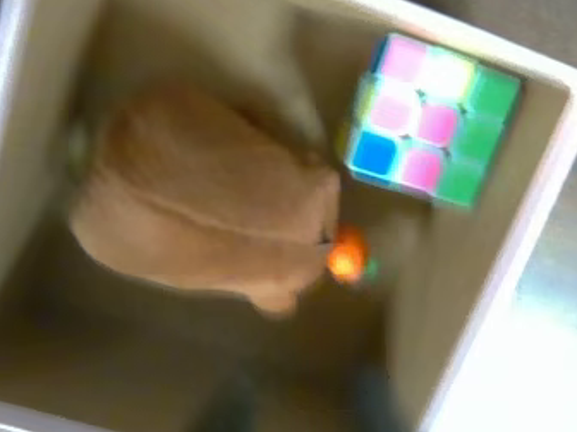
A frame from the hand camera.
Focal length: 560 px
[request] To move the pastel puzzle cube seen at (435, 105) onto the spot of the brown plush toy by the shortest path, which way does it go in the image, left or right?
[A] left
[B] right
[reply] A
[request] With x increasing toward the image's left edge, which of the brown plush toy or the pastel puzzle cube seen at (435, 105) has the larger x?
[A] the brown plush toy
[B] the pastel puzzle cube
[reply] A
